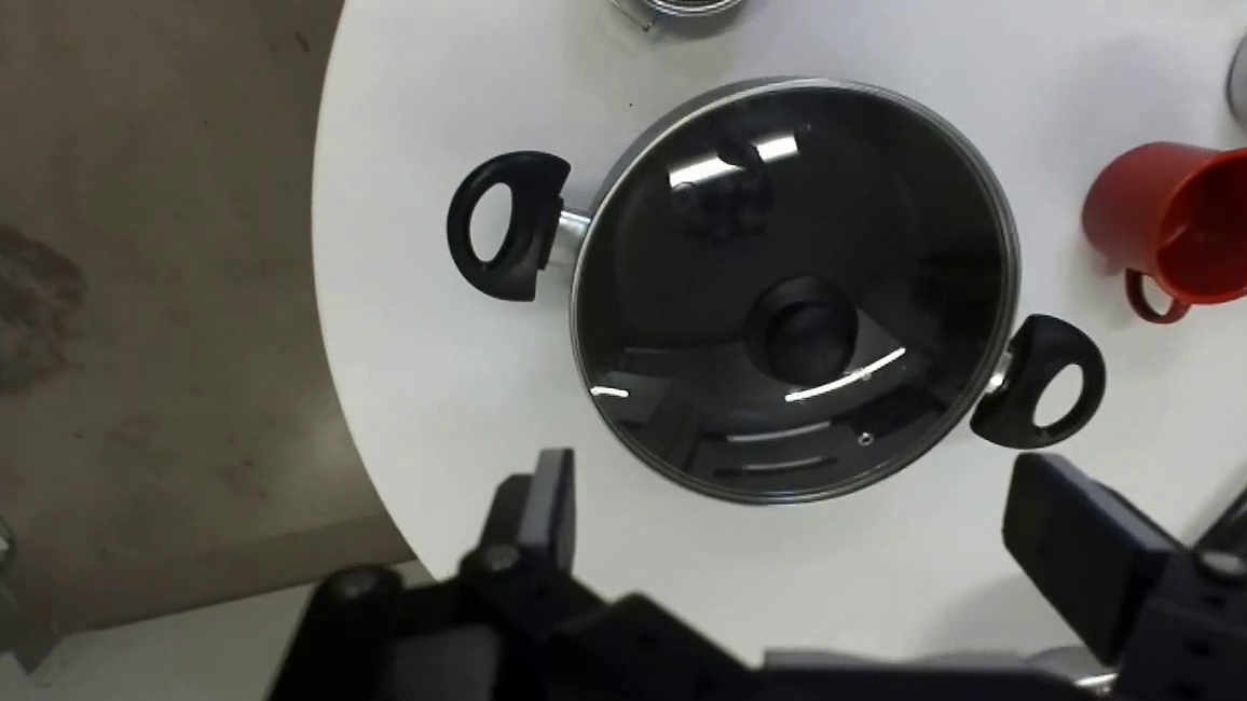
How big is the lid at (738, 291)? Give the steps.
Real size ~ 24.3 cm
Opposite edges: (571, 291), (1017, 291)
Size in pixels = 1017 - 571 = 446 px
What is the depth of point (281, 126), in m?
1.182
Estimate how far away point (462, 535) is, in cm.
63.8
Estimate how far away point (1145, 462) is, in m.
0.623
